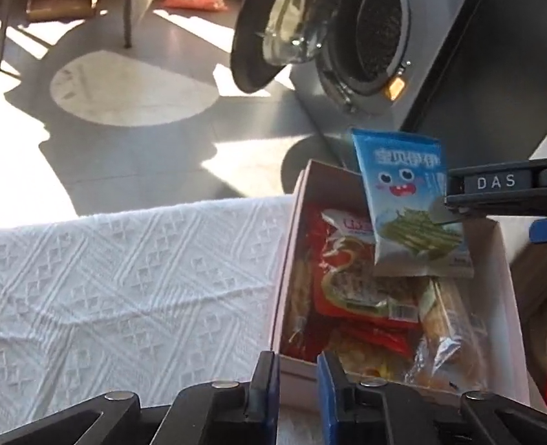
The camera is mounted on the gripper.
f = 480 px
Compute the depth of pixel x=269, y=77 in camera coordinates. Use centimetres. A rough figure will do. 123
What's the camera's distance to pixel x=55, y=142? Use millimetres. 1183
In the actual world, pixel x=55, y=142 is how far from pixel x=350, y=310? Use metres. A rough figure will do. 1.09
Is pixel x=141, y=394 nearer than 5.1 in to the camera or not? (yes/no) No
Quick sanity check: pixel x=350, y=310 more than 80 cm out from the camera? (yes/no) No
